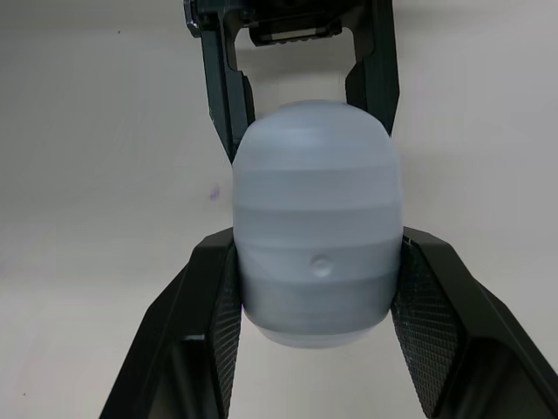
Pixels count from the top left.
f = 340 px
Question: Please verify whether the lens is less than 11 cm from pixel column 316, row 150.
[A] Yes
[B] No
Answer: A

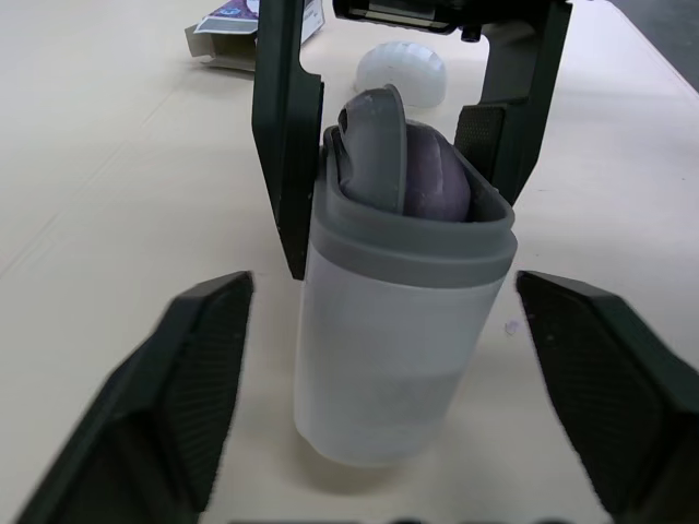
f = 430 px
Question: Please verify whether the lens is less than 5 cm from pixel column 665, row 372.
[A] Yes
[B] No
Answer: B

